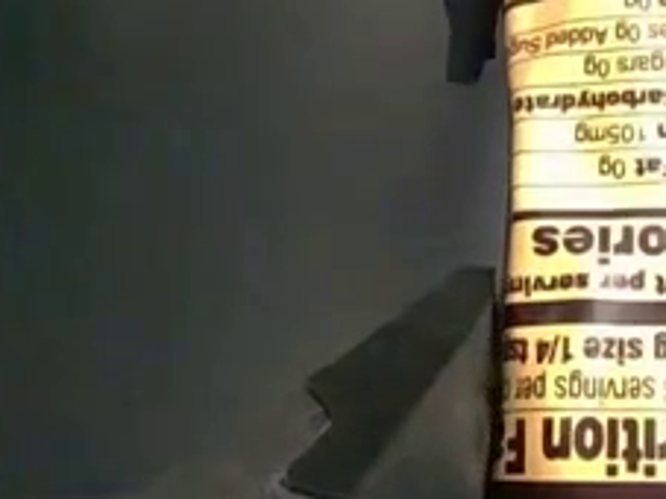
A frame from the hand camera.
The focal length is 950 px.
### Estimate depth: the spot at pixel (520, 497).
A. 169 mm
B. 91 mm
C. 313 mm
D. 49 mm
B. 91 mm

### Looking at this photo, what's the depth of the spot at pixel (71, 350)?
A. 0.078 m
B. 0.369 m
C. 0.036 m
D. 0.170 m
B. 0.369 m

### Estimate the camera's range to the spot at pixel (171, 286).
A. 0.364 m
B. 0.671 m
A. 0.364 m

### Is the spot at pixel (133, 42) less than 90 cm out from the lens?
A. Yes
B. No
A. Yes

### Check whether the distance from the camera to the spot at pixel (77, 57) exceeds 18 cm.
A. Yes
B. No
A. Yes

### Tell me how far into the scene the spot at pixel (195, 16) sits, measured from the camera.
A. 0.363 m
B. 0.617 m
A. 0.363 m

